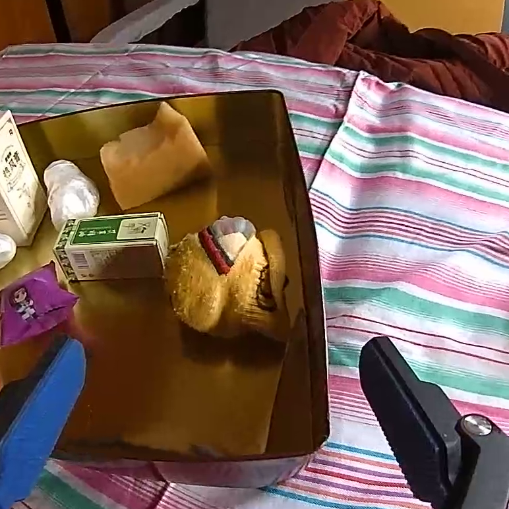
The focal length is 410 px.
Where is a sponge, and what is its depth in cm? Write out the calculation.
Location: (151, 161)
Opposite edges: (106, 173), (195, 135)
Apparent size = sqrt((195 - 106)**2 + (173 - 135)**2) = 97 px
True size ~ 7.2 cm
Distance from the camera = focal length * true size / apparent size = 410 * 7.2 / 97 = 30.4 cm
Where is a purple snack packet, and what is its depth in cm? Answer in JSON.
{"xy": [33, 304], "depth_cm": 21.6}
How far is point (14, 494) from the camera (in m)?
0.060
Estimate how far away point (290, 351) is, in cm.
21.7
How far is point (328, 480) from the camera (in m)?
0.164
